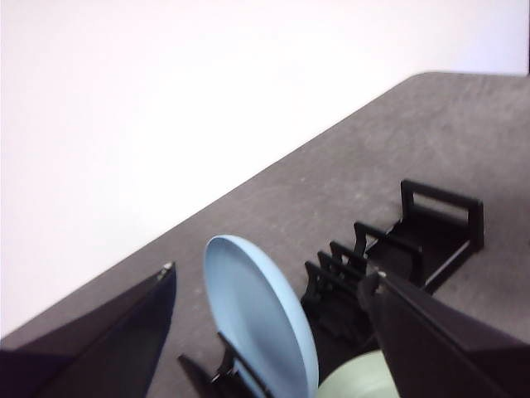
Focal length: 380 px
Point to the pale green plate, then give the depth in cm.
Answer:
column 359, row 377, 41.0 cm
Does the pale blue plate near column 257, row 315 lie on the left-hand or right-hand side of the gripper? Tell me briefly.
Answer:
From what I can see, left.
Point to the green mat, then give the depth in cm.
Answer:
No green mat in view, so I can't say.
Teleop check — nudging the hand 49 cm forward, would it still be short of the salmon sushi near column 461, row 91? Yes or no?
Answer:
I don't see any salmon sushi in this image.
